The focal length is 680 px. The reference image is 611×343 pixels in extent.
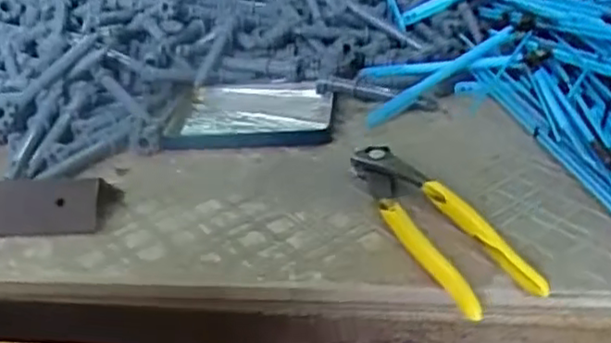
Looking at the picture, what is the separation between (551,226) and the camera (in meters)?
0.382

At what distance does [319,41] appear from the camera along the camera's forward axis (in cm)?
61.0

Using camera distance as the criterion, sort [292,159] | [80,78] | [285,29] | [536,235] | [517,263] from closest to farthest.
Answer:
1. [517,263]
2. [536,235]
3. [292,159]
4. [80,78]
5. [285,29]

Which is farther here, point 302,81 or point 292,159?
point 302,81

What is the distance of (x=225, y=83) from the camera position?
0.581 metres

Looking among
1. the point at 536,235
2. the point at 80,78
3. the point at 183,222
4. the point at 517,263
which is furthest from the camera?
the point at 80,78

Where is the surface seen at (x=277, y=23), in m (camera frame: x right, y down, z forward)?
(-0.026, -0.135, 0.618)

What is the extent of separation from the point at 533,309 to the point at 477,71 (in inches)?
9.37

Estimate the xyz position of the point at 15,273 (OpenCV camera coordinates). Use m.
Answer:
(-0.167, 0.059, 0.392)

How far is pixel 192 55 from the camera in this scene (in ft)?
1.923

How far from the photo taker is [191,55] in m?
0.587

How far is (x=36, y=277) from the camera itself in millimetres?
389

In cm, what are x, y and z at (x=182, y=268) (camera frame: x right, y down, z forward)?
(-6.8, 5.4, 37.8)

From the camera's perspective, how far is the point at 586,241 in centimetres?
37.0

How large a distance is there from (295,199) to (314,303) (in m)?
0.089

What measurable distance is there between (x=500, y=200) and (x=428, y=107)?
0.131 m

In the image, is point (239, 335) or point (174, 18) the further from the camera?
point (174, 18)

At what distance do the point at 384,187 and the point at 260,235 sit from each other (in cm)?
8.6

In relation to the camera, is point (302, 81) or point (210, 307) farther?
point (302, 81)

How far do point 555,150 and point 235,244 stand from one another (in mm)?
215

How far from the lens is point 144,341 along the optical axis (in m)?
0.405

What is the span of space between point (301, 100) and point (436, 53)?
0.431 feet

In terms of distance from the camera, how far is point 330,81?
0.536 m
